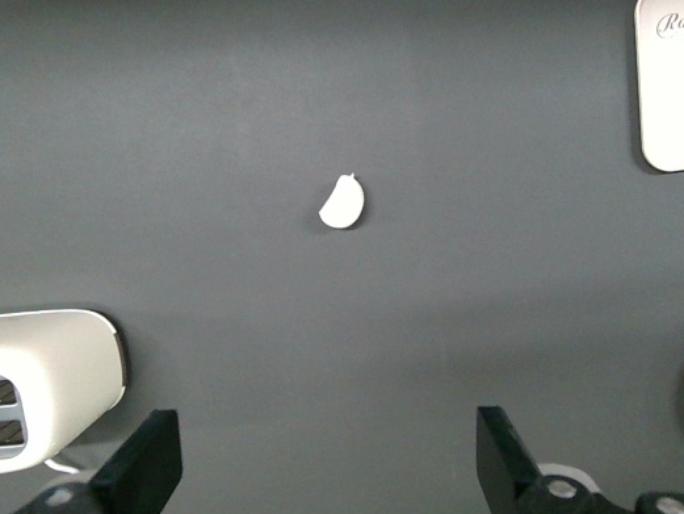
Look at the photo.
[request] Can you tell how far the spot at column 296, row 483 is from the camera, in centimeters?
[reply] It's 67.5 cm away.
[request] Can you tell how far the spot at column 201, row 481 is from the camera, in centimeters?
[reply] It's 68.0 cm away.
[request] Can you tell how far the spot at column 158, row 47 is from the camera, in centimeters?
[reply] It's 60.3 cm away.
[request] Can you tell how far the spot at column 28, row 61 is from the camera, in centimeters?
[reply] It's 61.1 cm away.
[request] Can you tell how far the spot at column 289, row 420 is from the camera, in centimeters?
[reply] It's 66.3 cm away.
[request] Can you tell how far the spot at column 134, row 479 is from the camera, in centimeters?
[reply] It's 12.4 cm away.
